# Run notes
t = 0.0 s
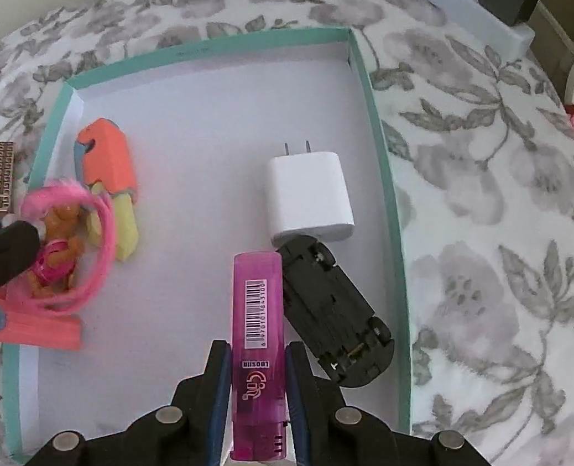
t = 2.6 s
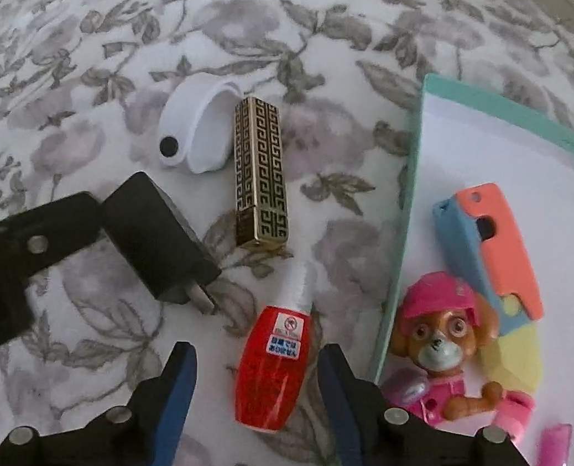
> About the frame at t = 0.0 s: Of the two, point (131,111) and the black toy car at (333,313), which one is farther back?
point (131,111)
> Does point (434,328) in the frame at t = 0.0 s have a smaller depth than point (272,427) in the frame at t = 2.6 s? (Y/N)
N
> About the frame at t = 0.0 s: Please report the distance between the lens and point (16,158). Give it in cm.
24.0
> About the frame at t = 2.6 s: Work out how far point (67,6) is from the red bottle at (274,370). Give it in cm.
43.9
